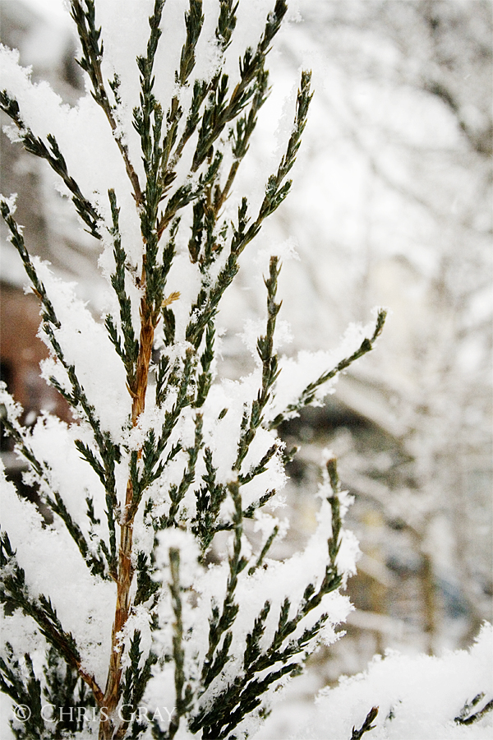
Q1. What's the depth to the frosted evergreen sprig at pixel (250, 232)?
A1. 6.5 in

